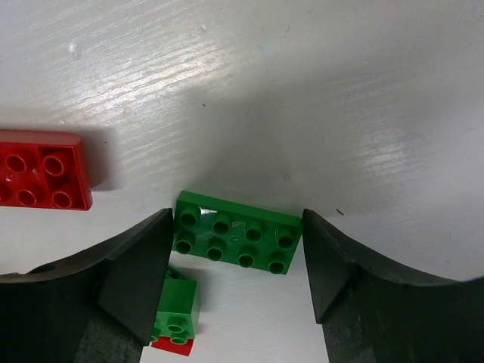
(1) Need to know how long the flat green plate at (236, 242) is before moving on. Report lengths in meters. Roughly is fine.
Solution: Approximately 0.06 m
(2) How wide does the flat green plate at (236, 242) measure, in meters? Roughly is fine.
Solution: Approximately 0.03 m
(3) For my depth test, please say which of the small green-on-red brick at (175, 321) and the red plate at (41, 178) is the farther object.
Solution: The small green-on-red brick
